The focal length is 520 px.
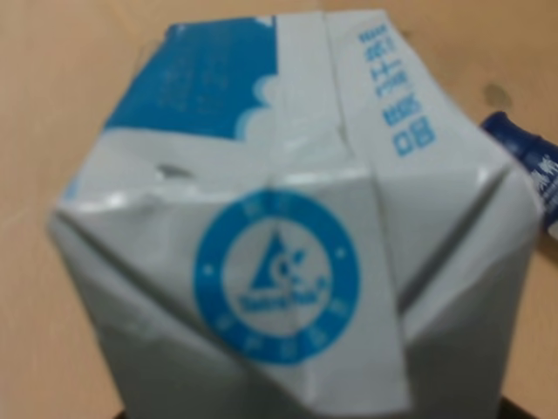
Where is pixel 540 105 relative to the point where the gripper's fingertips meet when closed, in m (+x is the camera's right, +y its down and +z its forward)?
(0.181, -0.106, 0.254)

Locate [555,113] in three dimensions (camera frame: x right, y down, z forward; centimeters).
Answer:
(19.5, -7.0, 37.2)

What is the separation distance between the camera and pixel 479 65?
39.9 cm

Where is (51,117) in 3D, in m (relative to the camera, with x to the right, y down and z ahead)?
(-0.146, -0.061, 0.341)

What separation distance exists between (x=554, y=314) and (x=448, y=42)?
8.44 inches

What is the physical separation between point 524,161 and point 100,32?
0.287 m

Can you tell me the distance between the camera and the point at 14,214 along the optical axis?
1.042 ft

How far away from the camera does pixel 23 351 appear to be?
28.7 cm

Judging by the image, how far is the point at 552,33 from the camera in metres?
0.407

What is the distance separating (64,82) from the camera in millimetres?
350

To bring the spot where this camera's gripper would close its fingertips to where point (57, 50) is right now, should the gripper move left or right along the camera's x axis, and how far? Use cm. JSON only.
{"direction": "left", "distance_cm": 15.2}

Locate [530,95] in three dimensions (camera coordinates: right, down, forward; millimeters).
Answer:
(181, -83, 378)

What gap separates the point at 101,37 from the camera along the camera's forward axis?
360 mm

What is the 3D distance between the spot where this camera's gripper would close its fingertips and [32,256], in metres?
0.243

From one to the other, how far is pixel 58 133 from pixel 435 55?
277 mm

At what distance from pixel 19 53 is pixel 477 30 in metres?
0.336

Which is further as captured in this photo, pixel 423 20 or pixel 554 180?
pixel 423 20

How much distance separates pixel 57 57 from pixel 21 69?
2.6 centimetres

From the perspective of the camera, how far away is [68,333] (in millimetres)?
293

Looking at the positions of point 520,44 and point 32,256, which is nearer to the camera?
point 32,256

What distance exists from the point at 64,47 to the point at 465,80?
0.928ft

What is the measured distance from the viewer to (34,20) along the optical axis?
37.2 centimetres

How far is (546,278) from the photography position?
34.4cm
